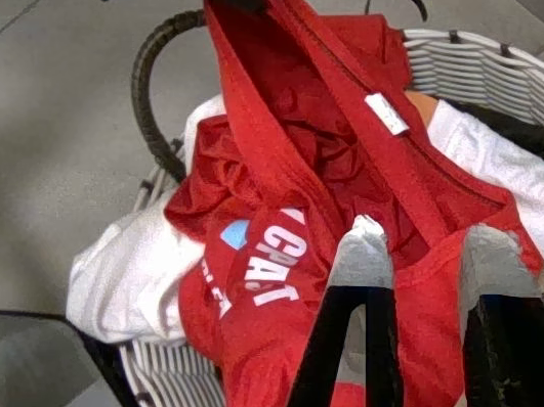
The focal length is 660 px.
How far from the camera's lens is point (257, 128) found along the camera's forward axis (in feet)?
1.315

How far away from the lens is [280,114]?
1.376 feet

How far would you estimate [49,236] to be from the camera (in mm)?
917

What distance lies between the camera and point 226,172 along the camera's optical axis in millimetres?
450

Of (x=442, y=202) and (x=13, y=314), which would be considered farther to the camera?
(x=13, y=314)

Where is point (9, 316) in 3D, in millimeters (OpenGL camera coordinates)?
(-225, -100, -614)

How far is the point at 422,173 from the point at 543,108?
0.152 meters

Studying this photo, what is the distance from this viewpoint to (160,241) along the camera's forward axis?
18.58 inches

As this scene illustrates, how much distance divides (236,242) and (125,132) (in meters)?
0.555

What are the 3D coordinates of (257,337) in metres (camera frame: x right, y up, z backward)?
(-0.008, -0.080, -0.397)

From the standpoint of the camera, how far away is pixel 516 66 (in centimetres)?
45.6

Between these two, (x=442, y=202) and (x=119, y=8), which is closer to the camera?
(x=442, y=202)

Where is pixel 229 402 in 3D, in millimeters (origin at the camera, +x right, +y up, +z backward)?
(-26, -124, -416)

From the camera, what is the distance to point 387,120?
371mm

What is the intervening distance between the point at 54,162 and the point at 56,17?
222 millimetres

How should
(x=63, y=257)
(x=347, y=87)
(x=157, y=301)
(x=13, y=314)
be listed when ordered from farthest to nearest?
(x=63, y=257) → (x=13, y=314) → (x=157, y=301) → (x=347, y=87)

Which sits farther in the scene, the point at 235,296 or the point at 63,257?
the point at 63,257

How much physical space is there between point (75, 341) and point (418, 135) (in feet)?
1.149

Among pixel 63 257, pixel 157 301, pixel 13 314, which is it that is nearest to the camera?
pixel 157 301

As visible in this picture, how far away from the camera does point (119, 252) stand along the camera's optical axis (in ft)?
1.574

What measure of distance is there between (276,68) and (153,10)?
619 mm

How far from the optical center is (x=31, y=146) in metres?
0.974

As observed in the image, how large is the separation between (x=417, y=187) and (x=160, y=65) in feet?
2.135
